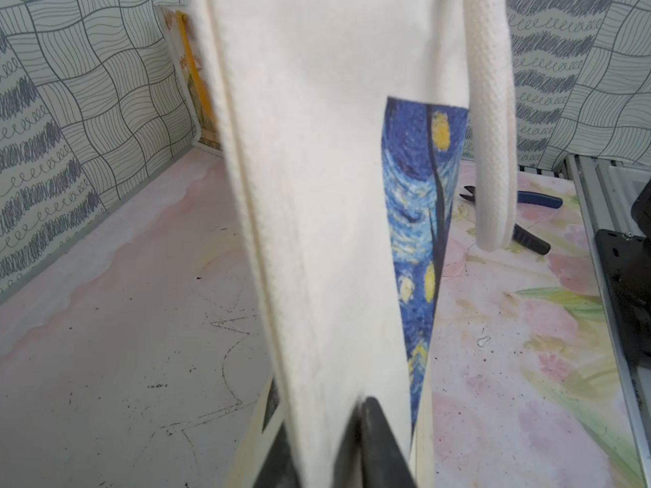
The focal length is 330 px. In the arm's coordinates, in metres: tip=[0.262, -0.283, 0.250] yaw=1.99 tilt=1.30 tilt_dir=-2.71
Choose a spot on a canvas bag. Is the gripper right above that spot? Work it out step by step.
Canvas bag: pixel (329, 31)
Where the gripper would land: (335, 418)
Error right in the image ≈ 0.003 m
Error up in the image ≈ 0.042 m
Image right, in the arm's axes = (cos(yaw), sin(yaw)) = (cos(1.99), sin(1.99)) = (-0.407, 0.913)
Image up, in the arm's axes = (-sin(yaw), cos(yaw)) = (-0.913, -0.407)
Move = error right · image right + error up · image up = 0.003 · (-0.407, 0.913) + 0.042 · (-0.913, -0.407) = (-0.040, -0.014) m
Target = tip + move = (0.262, -0.283) + (-0.040, -0.014) = (0.222, -0.297) m
Distance to move = √((-0.040)² + (-0.014)²) = 0.042 m
Lined up (within 0.02 m)? 0.042 ≥ 0.02, so no
